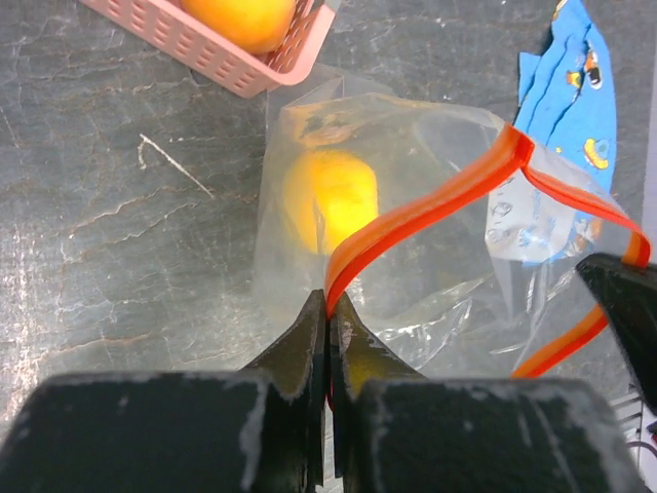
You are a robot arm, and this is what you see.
(1) Which is nearer to the camera, would you say: the point at [391, 384] or the point at [78, 77]?
Solution: The point at [391, 384].
(2) Which is nearer to the camera, would you say: the point at [493, 115] or the point at [232, 15]?
Solution: The point at [232, 15].
(3) Which is nearer to the camera, would you say: the point at [142, 58] or the point at [435, 359]?
Solution: The point at [142, 58].
